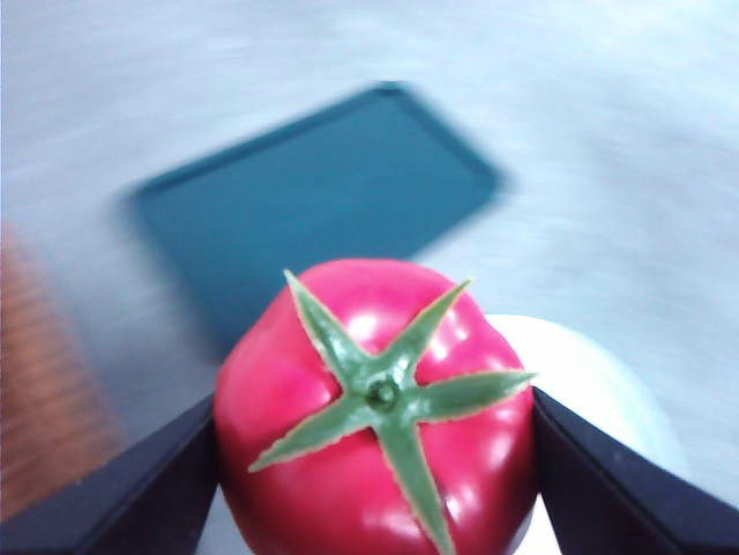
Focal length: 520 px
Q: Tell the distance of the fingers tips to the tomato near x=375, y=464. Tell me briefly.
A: The gap between the jaw tips and the tomato near x=375, y=464 is about 2.2 centimeters.
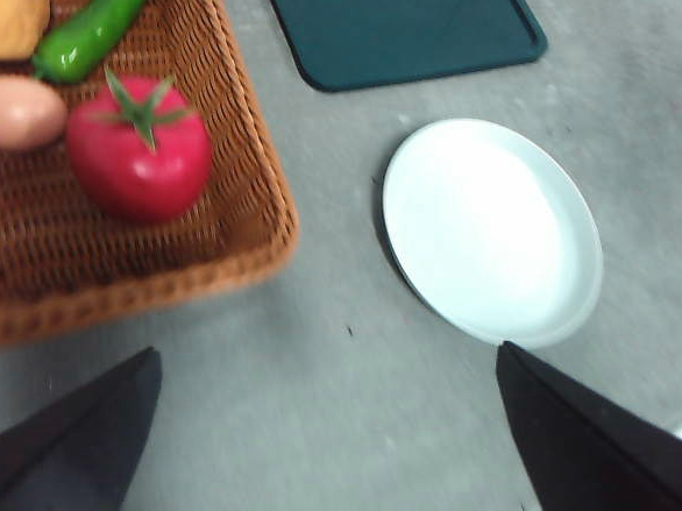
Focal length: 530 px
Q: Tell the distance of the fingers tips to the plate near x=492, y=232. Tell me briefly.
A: The gap between the jaw tips and the plate near x=492, y=232 is about 33.0 centimeters.
